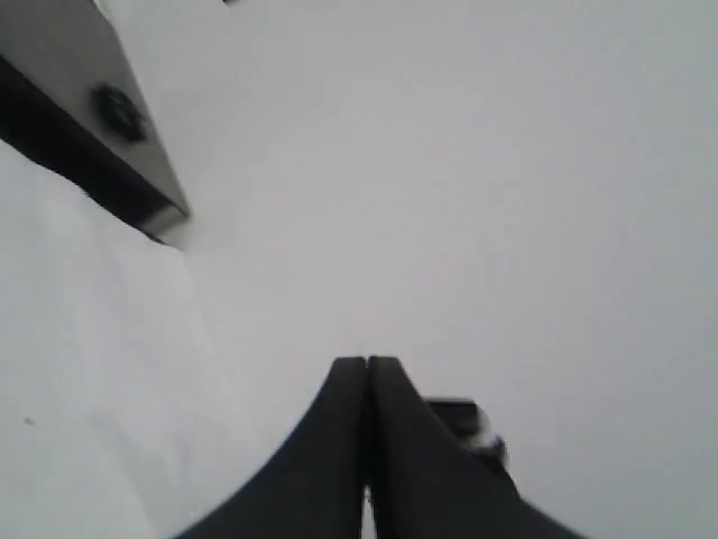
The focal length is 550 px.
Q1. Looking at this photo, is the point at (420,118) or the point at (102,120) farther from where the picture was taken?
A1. point at (420,118)

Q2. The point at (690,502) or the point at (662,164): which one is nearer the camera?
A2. point at (690,502)

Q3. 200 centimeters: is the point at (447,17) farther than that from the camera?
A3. no

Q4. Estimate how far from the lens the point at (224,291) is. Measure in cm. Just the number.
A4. 96.4

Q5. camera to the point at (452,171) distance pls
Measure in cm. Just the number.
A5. 93.2

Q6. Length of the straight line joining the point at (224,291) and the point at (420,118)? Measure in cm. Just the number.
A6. 45.6

